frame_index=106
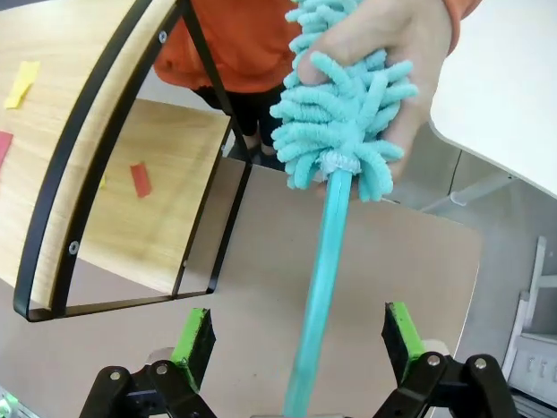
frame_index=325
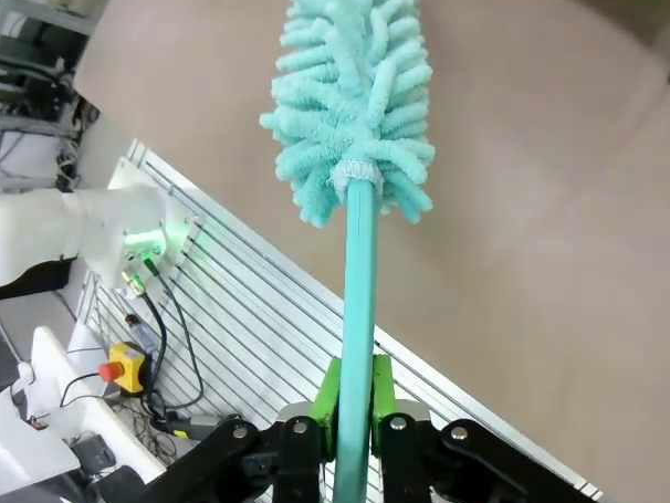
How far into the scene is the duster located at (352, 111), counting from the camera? About 13 cm
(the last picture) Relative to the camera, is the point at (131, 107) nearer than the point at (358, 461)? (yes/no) No
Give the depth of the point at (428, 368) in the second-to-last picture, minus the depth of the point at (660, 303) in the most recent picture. -20 cm
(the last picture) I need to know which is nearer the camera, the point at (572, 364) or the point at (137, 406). The point at (572, 364)
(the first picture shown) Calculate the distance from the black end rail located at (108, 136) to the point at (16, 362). About 71 cm
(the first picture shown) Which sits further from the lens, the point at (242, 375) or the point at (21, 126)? The point at (242, 375)
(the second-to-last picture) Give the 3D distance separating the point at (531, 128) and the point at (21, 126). About 70 cm
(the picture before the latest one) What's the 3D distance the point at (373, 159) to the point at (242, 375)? About 42 cm
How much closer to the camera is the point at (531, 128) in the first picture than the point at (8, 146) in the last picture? 115 cm
